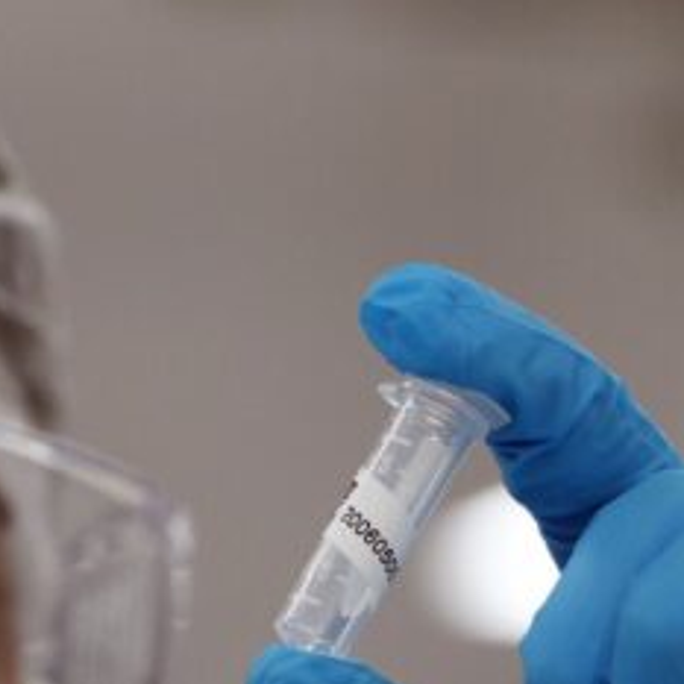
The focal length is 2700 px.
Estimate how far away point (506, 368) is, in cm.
38.2
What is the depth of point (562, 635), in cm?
38.5
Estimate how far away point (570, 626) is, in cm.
38.4
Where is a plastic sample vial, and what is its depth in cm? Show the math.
Pixel: (386, 512)
Opposite edges: (303, 647), (459, 391)
Size in pixels = √((459 - 303)² + (647 - 391)²) = 300 px
Actual size ≈ 4.2 cm
Distance from the camera = focal length × actual size / size in pixels = 2700 × 4.2 / 300 = 37.8 cm
